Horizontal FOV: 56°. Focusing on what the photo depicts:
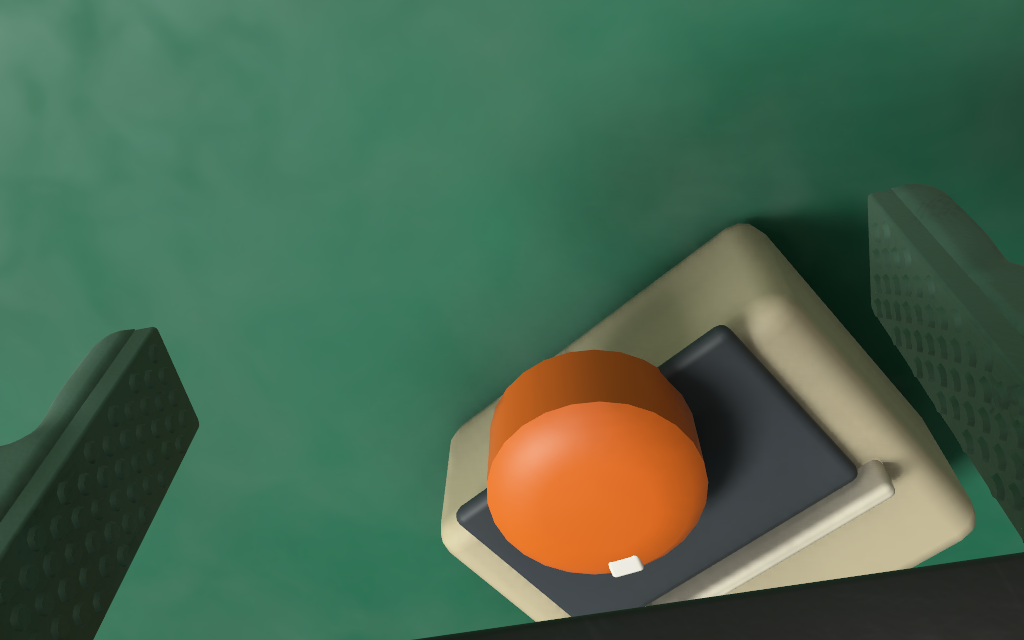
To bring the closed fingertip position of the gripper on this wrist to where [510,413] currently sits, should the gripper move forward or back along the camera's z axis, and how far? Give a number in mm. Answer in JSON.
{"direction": "forward", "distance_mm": 76}

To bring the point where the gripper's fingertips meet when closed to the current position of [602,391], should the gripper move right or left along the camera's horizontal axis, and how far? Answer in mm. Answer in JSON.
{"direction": "right", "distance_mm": 21}

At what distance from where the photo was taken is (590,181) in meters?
0.273

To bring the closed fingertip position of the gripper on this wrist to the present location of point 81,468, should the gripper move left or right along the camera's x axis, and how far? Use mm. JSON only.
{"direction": "left", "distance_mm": 56}

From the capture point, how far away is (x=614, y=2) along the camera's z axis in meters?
0.249

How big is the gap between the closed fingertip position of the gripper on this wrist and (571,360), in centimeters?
8.1

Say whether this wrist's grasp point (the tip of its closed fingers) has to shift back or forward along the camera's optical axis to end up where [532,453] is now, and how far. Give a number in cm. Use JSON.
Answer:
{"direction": "forward", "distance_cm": 6.5}

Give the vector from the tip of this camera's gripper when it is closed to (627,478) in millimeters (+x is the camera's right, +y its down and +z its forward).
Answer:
(26, 36, 65)

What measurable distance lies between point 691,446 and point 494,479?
0.150 ft

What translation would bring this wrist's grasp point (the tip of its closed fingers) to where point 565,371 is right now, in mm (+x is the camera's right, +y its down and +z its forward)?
(13, 13, 75)

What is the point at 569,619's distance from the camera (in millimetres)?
66

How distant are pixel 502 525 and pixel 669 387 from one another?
5.2 centimetres

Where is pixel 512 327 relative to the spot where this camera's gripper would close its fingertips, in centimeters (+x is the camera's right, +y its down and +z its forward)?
(0.0, 0.3, 14.5)

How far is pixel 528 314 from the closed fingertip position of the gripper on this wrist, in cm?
14.2

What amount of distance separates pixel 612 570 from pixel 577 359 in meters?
0.052

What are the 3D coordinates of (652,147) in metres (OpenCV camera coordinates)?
(0.039, -0.048, 0.268)

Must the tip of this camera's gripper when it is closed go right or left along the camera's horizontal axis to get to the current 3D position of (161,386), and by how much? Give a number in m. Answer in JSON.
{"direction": "left", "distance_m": 0.055}

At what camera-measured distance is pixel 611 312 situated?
294 millimetres

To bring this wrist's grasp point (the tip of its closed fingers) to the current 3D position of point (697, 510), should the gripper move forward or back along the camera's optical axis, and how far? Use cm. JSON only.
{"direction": "forward", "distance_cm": 7.5}

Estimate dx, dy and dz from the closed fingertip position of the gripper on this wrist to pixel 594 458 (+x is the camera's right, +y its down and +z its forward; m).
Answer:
(0.019, 0.031, 0.063)
